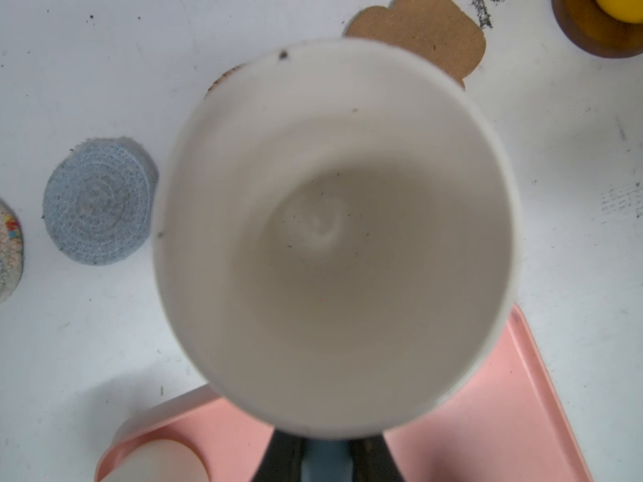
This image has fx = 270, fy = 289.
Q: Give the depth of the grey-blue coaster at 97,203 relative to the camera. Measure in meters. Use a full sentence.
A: The distance from the camera to the grey-blue coaster at 97,203 is 0.245 m.
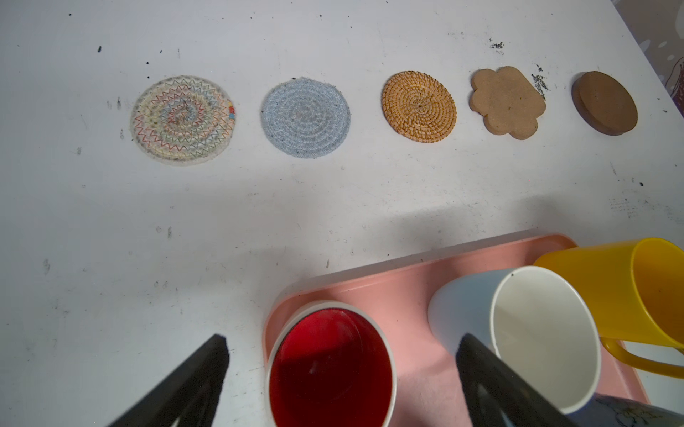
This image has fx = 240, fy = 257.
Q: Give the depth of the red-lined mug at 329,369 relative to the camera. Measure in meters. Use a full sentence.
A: The distance from the camera to the red-lined mug at 329,369 is 0.217 m.
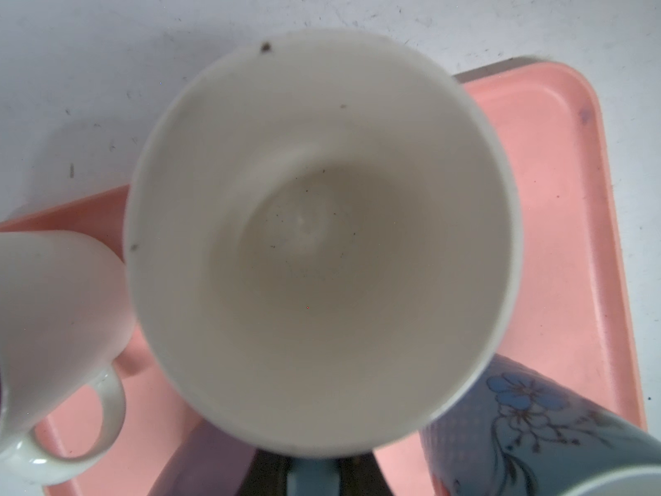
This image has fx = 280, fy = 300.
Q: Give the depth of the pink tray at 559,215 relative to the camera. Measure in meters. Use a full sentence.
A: The distance from the camera to the pink tray at 559,215 is 0.187 m.
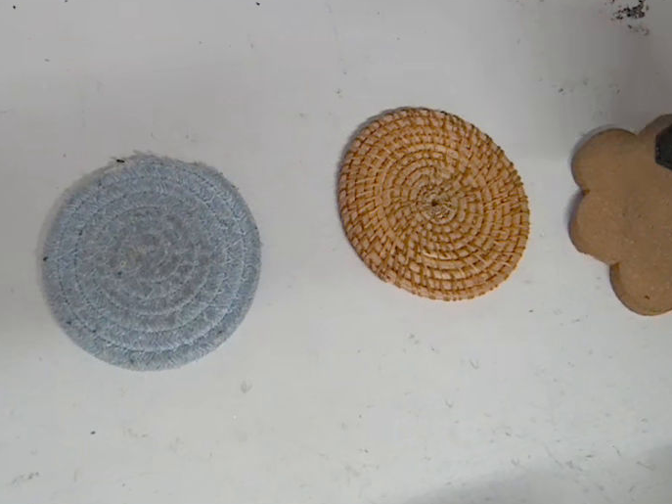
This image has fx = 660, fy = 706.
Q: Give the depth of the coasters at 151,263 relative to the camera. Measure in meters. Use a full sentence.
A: The distance from the camera to the coasters at 151,263 is 0.316 m.
